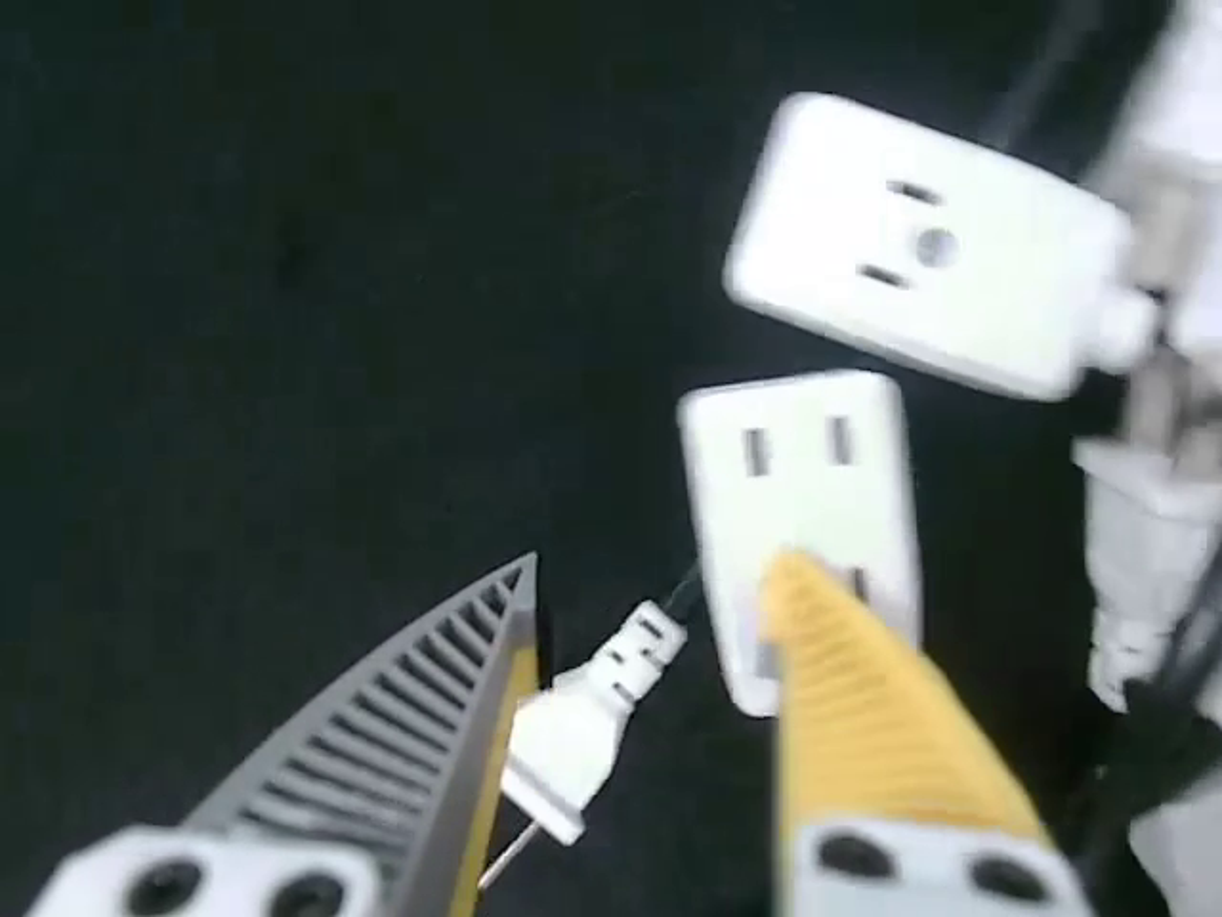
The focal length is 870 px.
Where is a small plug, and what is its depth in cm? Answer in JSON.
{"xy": [558, 751], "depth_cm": 14.4}
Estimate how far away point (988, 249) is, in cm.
11.8
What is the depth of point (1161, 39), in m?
0.134
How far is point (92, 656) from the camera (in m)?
0.164
